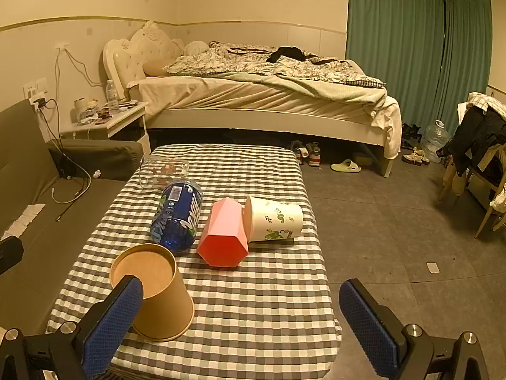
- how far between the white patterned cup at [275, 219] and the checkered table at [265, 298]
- 111 millimetres
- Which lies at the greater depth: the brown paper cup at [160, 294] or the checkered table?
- the checkered table
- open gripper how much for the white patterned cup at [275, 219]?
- 58 millimetres
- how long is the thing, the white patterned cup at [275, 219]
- 90 millimetres
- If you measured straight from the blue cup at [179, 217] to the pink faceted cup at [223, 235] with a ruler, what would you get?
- 70 millimetres
